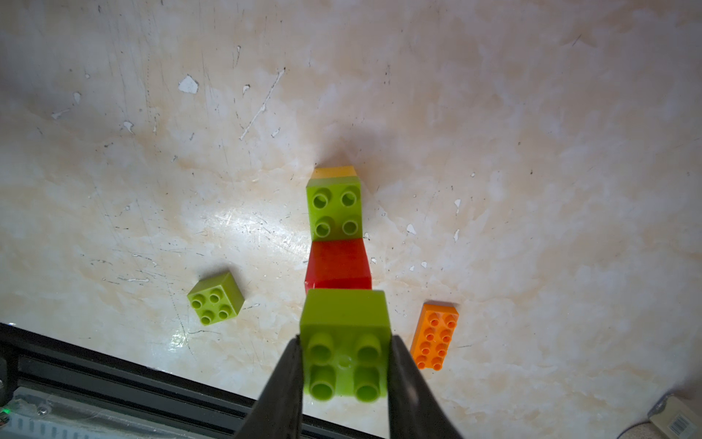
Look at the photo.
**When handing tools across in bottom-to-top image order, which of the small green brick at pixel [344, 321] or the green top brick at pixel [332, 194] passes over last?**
The green top brick.

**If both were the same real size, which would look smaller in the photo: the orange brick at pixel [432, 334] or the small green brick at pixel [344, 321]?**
The orange brick.

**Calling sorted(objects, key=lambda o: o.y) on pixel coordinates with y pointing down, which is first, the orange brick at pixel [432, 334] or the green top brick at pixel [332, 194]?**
The green top brick.

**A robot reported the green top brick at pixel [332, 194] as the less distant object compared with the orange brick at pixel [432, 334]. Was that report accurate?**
Yes.

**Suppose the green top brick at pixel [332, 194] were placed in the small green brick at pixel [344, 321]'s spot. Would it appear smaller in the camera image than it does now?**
No.

